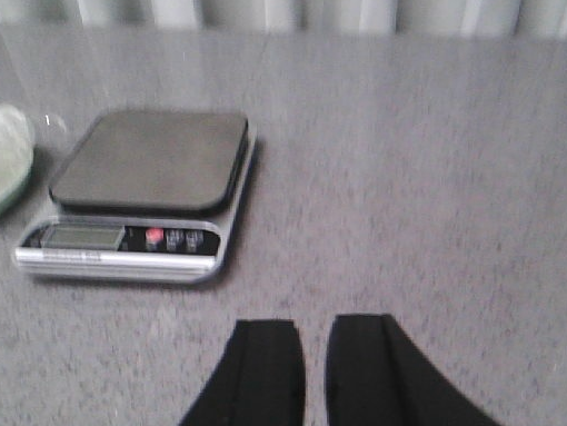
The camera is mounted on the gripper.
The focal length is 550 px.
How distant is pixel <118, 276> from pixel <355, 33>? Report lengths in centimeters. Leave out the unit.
49.6
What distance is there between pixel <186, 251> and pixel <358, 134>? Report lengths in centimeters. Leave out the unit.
23.2
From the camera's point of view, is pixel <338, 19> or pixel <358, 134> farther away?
pixel <338, 19>
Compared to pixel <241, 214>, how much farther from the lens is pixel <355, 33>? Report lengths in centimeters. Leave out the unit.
28.5
